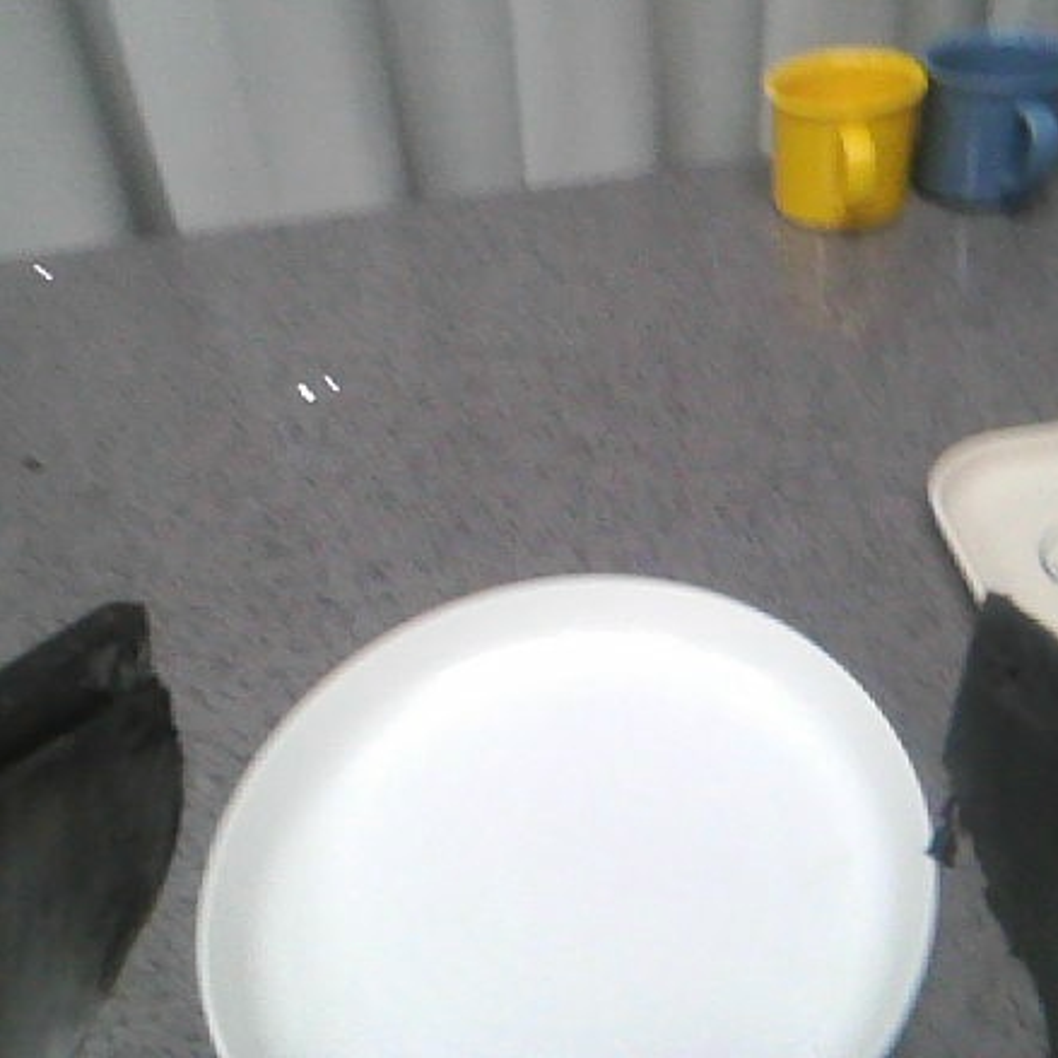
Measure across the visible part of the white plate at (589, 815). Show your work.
True size: about 18.8 cm
Opposite edges: (222, 816), (926, 816)
Size in pixels = 926 - 222 = 704 px
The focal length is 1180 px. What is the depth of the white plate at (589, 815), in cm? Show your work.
Depth = focal length * true size / size in pixels = 1180 * 18.8 / 704 = 31.5 cm
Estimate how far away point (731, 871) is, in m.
0.315
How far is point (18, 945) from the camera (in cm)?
7.8
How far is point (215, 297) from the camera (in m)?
0.595
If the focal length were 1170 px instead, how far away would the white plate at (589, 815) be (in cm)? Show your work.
Depth = focal length * true size / size in pixels = 1170 * 18.8 / 704 = 31.2 cm
